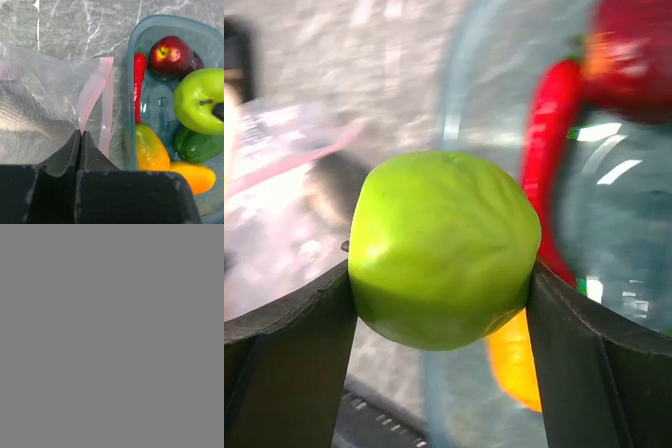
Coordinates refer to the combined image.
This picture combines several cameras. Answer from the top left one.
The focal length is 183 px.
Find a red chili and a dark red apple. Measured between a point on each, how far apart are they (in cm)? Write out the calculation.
Red chili: pixel (139, 79), depth ≈ 33.4 cm
Dark red apple: pixel (170, 53), depth ≈ 32.0 cm
Gap in the image plane ≈ 6.7 cm
Depth gap = 33.4 - 32.0 = 1.4 cm
Straight-line distance = √(gap in the image plane² + depth gap²) = √(6.7² + 1.4²) = 6.8 cm
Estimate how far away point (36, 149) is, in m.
0.302
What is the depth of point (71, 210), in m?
0.067
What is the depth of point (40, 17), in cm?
31.0
